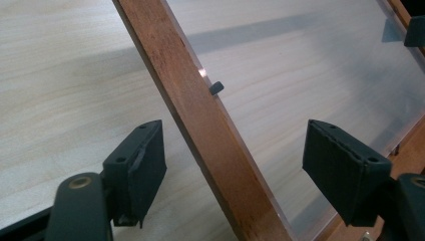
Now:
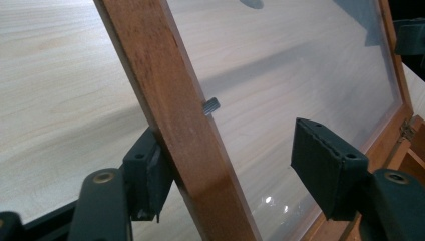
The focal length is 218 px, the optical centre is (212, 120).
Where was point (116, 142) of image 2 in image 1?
[140, 110]
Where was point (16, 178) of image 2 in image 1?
[38, 138]
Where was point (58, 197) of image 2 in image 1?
[80, 162]
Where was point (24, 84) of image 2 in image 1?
[47, 43]
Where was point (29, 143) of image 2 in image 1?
[51, 104]
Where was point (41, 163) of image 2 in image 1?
[63, 125]
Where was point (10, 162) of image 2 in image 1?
[32, 121]
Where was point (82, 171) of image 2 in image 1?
[105, 137]
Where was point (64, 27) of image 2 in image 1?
out of view
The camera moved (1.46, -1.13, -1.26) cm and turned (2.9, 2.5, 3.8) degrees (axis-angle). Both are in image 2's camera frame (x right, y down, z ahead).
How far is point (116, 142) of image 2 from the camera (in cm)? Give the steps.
Match in image 1: (140, 110)
Lens distortion: small
Without the rotation = (140, 110) rotated by (-2.9, -2.5, -3.8) degrees = (129, 126)
Disparity in y = 126 - 142 = -16 px
Pixels from centre = 126 - 120 = 6 px
Depth = (focal length · move down - pixels from centre · move ahead) / disparity = (218 · (-1.13) - 6 · (-1.26)) / (-16) = (-246.34 - (-7.56)) / (-16) = -238.78 / (-16) = 14.9 cm
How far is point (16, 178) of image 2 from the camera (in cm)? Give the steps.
Match in image 1: (38, 138)
Lens distortion: small
Without the rotation = (38, 138) rotated by (-2.9, -2.5, -3.8) degrees = (23, 162)
Disparity in y = 162 - 178 = -16 px
Pixels from centre = 162 - 120 = 42 px
Depth = (focal length · move down - pixels from centre · move ahead) / disparity = (218 · (-1.13) - 42 · (-1.26)) / (-16) = (-246.34 - (-52.92)) / (-16) = -193.42 / (-16) = 12.1 cm
